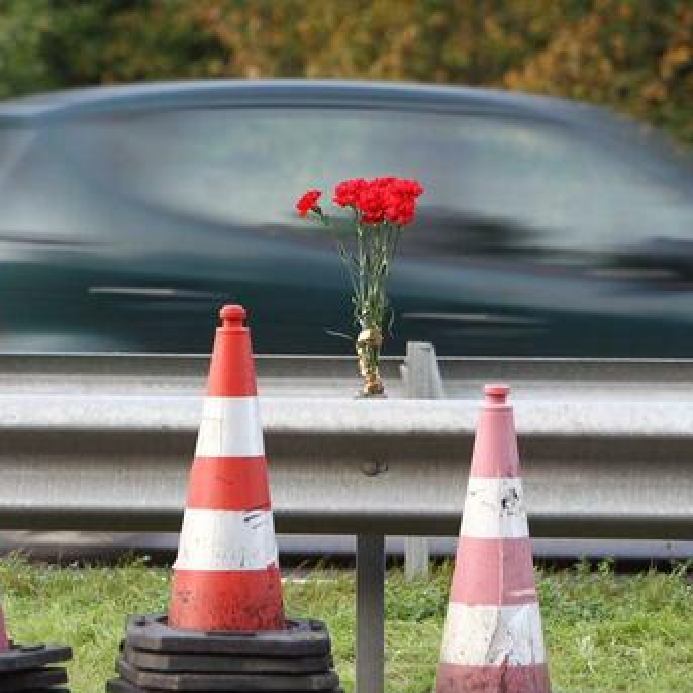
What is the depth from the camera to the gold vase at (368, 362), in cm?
1440.6
